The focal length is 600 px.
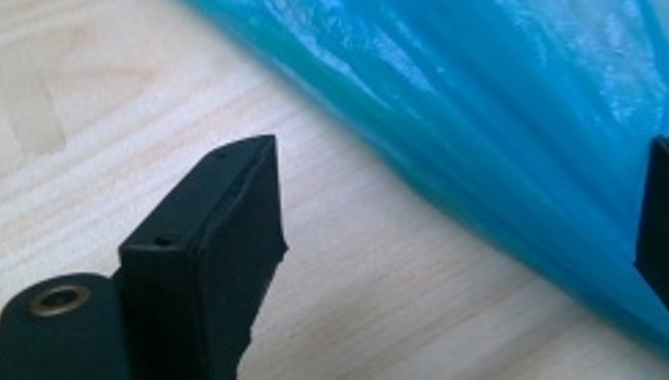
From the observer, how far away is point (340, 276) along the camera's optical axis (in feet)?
0.449

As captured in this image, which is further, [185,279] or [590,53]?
[590,53]

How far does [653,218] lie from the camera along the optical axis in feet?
0.299

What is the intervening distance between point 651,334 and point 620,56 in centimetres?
7.0

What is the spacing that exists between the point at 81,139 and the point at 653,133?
0.450 ft

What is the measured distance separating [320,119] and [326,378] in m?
0.061

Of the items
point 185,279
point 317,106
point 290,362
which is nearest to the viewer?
point 185,279

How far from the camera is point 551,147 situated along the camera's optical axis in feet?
0.449

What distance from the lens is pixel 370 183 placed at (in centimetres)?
14.3

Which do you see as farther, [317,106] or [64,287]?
[317,106]

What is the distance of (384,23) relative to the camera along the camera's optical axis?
0.496 feet

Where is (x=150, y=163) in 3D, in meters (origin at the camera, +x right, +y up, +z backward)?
(-0.042, 0.006, -0.146)

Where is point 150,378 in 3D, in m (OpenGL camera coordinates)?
(-0.021, -0.022, -0.076)

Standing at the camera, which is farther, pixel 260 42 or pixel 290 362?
pixel 260 42

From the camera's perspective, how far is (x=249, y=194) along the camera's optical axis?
0.085 metres

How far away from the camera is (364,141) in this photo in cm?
14.7

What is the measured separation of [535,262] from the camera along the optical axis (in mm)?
132

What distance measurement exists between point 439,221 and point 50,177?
8.9cm

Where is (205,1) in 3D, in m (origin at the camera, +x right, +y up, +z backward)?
(-0.033, 0.049, -0.158)

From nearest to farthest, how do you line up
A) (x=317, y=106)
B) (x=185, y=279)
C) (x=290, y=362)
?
(x=185, y=279), (x=290, y=362), (x=317, y=106)

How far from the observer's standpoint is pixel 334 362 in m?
0.130

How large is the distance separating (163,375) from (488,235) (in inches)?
3.30
